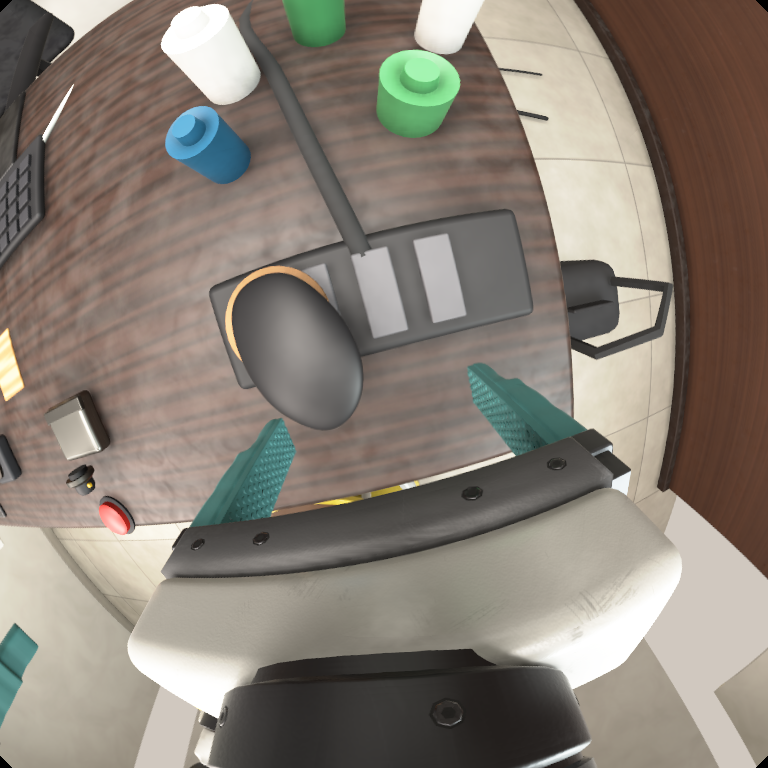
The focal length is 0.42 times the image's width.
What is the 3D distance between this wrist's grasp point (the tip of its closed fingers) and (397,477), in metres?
0.18

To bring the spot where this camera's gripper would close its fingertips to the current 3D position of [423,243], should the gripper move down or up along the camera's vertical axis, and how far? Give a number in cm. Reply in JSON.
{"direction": "up", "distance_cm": 12.6}

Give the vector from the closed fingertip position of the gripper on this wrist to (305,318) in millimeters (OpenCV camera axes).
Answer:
(-51, -61, 33)

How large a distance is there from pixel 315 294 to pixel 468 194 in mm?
174

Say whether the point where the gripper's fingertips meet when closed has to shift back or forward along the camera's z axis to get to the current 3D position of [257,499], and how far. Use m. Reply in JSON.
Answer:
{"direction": "back", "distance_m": 0.059}

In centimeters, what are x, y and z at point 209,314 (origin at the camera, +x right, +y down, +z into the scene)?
(-16.9, -6.7, 27.6)

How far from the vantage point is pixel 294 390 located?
231 mm

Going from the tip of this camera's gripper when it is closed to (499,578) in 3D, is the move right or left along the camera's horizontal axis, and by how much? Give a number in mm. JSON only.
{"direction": "right", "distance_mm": 22}

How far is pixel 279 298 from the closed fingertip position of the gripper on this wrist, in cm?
10.8

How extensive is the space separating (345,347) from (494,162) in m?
0.23

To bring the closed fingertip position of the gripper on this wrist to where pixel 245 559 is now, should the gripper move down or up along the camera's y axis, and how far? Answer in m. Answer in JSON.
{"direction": "down", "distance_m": 0.024}

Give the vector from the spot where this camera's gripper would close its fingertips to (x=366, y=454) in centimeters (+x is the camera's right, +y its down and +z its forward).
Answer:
(-1.5, 5.8, 14.5)

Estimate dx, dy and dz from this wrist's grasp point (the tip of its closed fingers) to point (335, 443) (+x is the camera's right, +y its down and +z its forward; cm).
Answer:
(-4.6, 4.5, 13.9)

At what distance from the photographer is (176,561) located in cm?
6.2

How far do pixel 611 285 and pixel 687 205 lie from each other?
2.913ft

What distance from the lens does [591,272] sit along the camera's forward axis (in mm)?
688

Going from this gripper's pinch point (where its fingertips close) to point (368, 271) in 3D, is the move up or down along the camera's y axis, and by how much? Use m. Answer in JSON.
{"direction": "up", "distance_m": 0.103}

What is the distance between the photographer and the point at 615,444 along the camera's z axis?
1255 millimetres

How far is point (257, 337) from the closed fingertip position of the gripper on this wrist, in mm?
110

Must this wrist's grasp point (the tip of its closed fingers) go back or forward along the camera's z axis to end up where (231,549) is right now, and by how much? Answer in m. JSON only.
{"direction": "back", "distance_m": 0.120}
